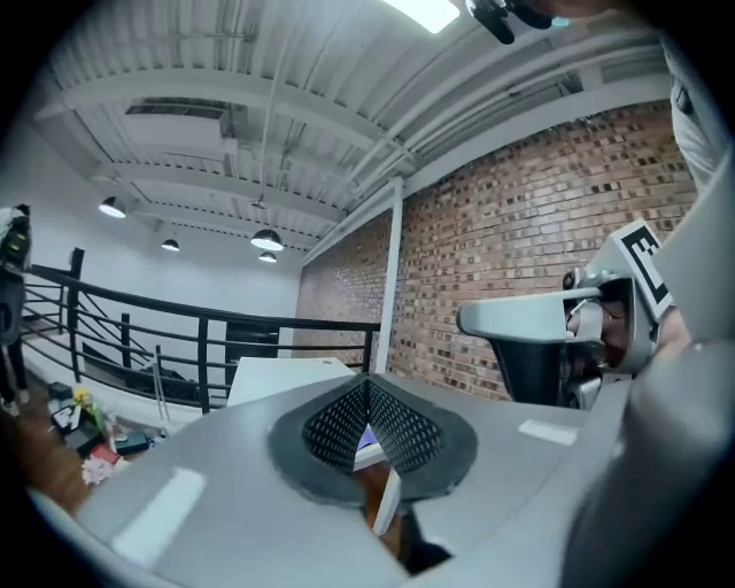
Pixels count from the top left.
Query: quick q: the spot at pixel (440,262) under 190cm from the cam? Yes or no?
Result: Yes.
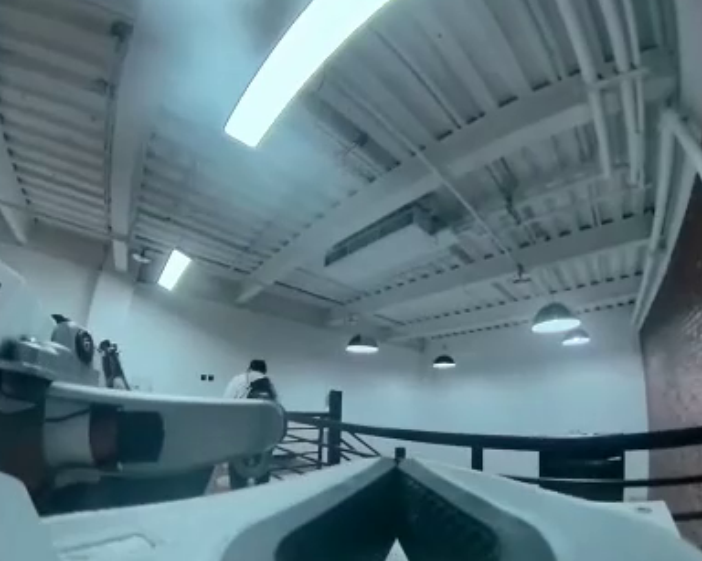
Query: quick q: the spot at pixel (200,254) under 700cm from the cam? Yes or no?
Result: Yes.
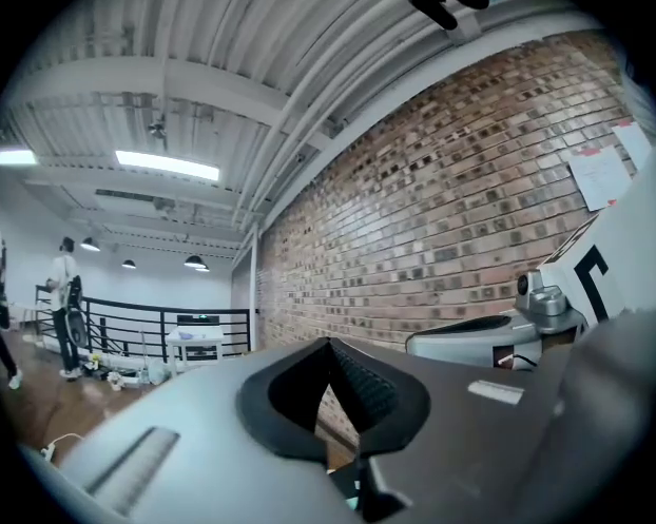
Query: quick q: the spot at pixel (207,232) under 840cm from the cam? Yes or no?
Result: Yes.
